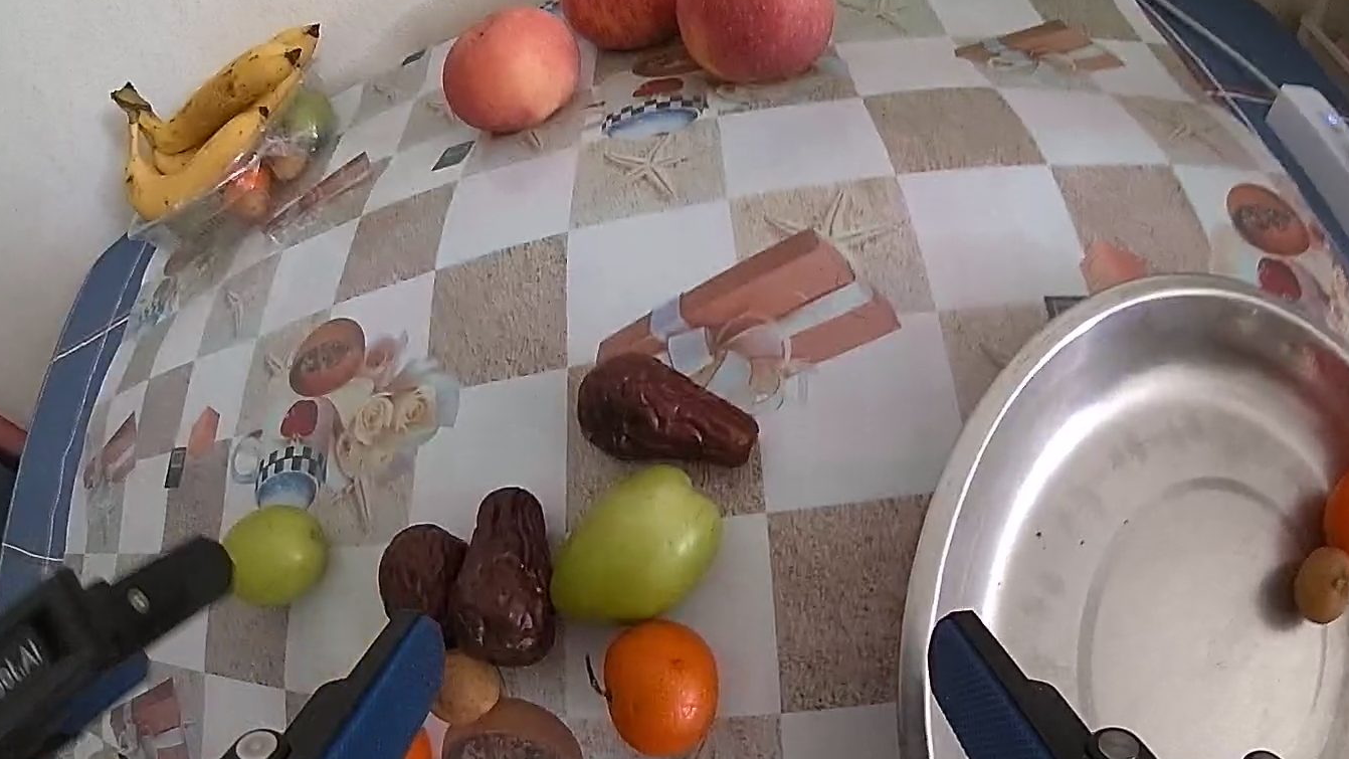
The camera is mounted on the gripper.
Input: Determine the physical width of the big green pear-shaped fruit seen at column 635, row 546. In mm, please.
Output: 35 mm
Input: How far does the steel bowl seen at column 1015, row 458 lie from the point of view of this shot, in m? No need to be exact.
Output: 0.16 m
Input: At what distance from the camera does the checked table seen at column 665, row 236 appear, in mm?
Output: 231 mm
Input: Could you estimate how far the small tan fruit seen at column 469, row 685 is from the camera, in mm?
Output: 171 mm
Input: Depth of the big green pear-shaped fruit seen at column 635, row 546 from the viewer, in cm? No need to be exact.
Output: 16 cm
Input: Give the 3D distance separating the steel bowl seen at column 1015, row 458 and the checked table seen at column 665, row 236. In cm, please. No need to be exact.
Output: 15 cm
